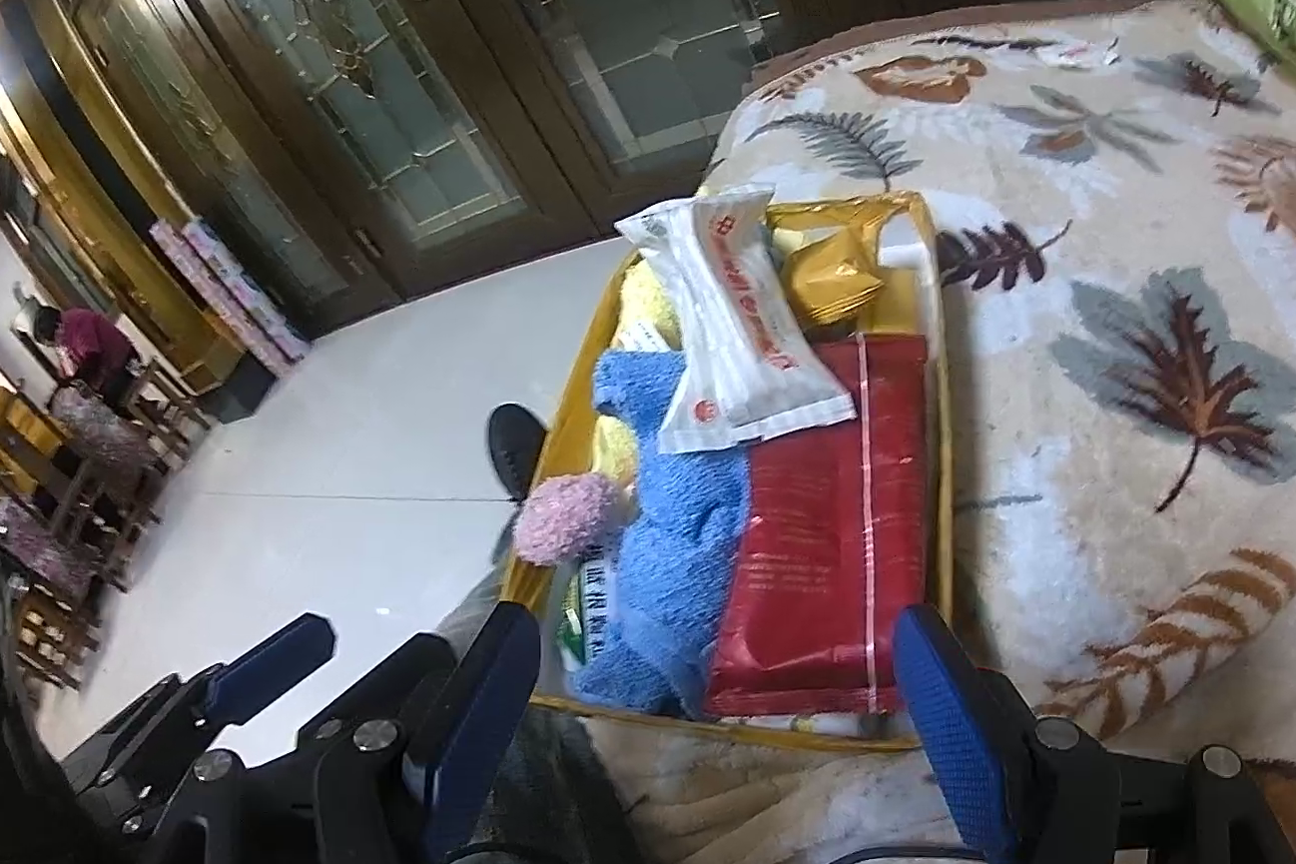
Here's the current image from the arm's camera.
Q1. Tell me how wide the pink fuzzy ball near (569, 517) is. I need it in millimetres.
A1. 35 millimetres, roughly.

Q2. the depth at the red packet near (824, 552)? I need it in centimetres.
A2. The red packet near (824, 552) sits about 20.0 centimetres away.

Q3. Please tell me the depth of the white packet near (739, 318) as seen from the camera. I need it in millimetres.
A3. Somewhere near 226 millimetres.

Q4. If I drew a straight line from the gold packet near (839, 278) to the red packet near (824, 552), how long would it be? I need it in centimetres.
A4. About 12.2 centimetres.

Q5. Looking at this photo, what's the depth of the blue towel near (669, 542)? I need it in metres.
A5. The depth is 0.225 metres.

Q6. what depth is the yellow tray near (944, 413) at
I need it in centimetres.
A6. 23.0 centimetres, roughly.

